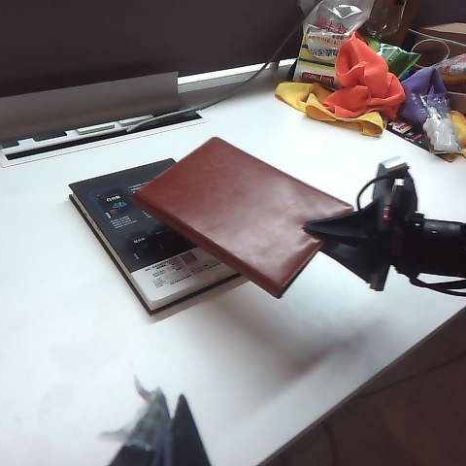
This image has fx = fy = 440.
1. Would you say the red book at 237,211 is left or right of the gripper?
Right, as far as I can tell.
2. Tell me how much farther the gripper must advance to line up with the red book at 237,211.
404 mm forward.
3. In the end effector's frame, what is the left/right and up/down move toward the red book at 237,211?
It's 36 mm right and 149 mm down.
